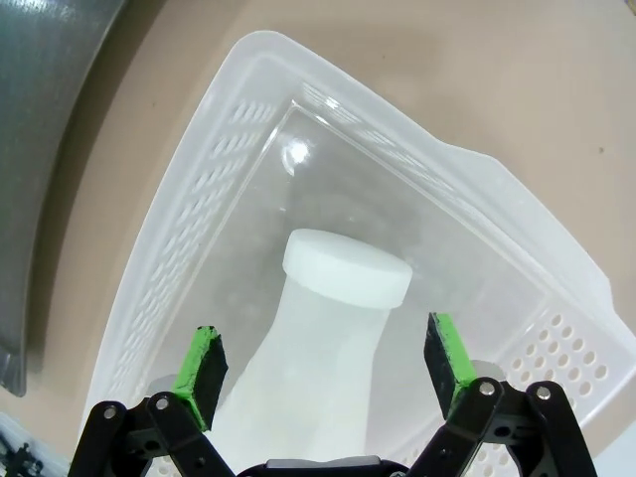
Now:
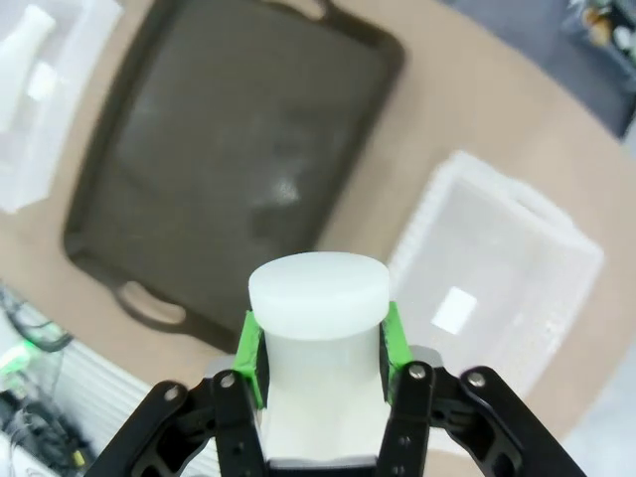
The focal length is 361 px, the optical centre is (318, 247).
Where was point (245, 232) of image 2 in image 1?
out of view
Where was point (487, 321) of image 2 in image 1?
[387, 408]
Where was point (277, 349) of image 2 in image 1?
moved
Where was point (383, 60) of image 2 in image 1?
out of view
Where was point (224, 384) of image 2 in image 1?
on the gripper
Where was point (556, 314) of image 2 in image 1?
hidden
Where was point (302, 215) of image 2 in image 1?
[38, 190]
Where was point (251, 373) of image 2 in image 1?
on the gripper
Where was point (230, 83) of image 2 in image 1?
out of view
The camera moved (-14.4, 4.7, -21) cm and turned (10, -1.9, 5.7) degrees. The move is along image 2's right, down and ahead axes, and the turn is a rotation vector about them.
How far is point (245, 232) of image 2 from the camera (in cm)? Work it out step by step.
In image 1: out of view, so can't triangulate
Estimated depth ~ 38.7 cm
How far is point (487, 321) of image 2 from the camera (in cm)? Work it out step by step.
In image 1: (387, 408)
Lens distortion: too large to triangulate
Estimated depth ~ 40.8 cm
